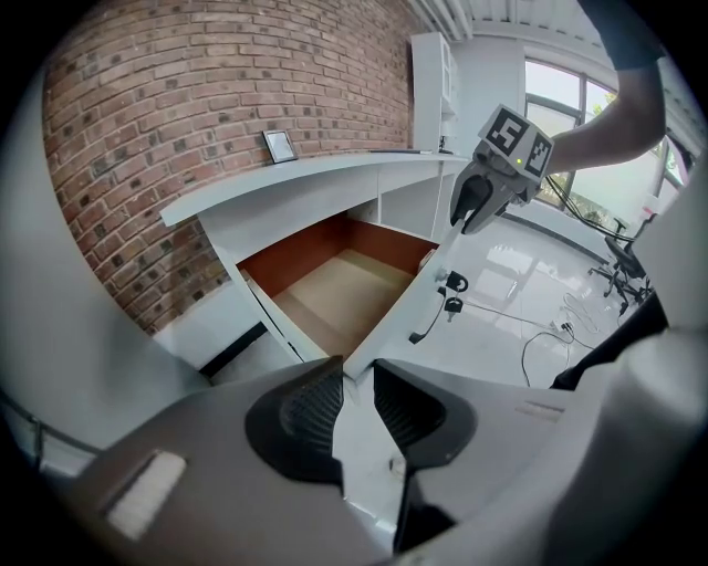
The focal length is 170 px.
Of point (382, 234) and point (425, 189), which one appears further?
point (425, 189)

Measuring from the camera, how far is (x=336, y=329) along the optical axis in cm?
25.2

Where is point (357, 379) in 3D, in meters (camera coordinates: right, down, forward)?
(0.000, 0.065, 0.097)

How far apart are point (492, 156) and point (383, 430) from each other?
2.571 ft

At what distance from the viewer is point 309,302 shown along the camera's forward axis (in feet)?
0.967

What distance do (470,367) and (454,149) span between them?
2.264 metres

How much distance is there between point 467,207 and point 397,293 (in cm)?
20.7

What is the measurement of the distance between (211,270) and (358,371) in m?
0.738

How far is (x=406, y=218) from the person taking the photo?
2.801 feet

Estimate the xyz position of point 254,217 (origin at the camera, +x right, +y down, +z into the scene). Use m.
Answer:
(-0.118, -0.071, 0.169)

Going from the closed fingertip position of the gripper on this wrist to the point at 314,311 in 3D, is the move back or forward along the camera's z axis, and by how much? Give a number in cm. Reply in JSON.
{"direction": "forward", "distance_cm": 16.9}

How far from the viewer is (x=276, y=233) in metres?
0.200

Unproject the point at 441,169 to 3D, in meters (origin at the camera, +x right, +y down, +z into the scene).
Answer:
(0.358, -0.463, 0.592)

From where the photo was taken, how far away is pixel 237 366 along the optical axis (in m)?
0.670

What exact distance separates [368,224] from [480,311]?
866 mm

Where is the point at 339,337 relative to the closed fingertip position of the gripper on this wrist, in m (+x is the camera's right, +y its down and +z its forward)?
(-0.036, 0.036, 0.132)

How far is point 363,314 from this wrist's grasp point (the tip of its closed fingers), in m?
0.167

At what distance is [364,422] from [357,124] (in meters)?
1.470

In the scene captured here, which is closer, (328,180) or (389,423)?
(389,423)

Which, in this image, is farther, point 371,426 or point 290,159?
point 290,159

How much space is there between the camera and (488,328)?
730 millimetres

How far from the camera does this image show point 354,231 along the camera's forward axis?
0.413 meters

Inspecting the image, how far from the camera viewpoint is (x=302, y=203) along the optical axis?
21.1cm

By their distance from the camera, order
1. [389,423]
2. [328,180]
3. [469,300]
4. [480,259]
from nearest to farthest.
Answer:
[389,423]
[328,180]
[469,300]
[480,259]

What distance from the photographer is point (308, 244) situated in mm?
359

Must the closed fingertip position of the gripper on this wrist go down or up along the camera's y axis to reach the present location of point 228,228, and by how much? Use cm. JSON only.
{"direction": "up", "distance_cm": 10.7}

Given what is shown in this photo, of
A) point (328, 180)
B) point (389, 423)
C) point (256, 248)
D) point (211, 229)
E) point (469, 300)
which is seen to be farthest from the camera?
point (469, 300)
